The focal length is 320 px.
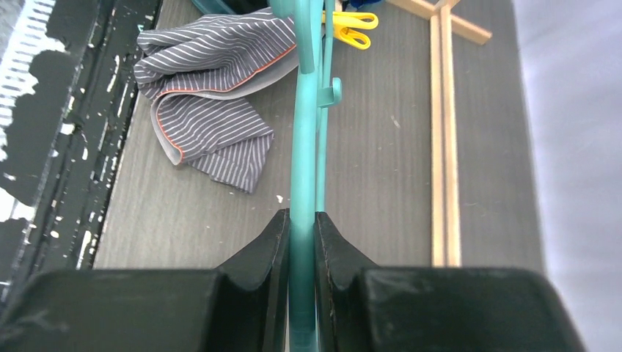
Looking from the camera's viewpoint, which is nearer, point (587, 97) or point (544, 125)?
point (587, 97)

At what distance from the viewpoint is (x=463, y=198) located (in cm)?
53.9

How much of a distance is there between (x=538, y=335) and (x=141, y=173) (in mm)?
396

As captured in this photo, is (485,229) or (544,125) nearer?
(485,229)

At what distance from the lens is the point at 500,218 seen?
1.842 feet

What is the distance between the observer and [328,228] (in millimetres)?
118

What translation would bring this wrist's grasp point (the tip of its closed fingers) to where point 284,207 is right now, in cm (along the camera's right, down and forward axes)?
(-2.7, 1.8, 26.8)

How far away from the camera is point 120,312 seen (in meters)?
0.031

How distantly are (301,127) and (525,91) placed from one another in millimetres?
743

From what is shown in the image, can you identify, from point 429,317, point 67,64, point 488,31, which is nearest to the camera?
point 429,317

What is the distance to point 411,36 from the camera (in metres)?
0.590

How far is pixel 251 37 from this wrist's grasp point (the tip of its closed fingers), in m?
0.281

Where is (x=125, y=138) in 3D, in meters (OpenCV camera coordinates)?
(-0.212, -0.048, 0.368)

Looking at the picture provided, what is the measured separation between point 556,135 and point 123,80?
75.5 cm

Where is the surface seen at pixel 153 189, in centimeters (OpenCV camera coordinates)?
(-17.7, 1.1, 36.4)

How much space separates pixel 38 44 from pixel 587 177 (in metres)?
0.842

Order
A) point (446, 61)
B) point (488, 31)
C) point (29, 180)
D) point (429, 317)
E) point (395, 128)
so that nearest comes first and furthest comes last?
point (429, 317), point (29, 180), point (395, 128), point (446, 61), point (488, 31)

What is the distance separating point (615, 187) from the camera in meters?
0.525

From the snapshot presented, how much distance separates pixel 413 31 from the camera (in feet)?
1.954

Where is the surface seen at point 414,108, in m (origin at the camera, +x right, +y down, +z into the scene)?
(0.185, -0.124, 0.548)

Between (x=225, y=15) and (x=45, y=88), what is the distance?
0.212 metres

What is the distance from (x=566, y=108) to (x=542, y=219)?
0.736 feet

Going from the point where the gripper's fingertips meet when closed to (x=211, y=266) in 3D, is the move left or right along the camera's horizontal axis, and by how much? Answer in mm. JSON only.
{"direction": "left", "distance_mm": 108}

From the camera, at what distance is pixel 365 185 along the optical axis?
47.3 centimetres

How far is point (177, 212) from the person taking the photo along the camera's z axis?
1.206 feet

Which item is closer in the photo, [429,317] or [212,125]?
[429,317]

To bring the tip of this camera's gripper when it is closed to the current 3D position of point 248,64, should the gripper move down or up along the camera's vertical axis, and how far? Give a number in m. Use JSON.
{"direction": "up", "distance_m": 0.156}
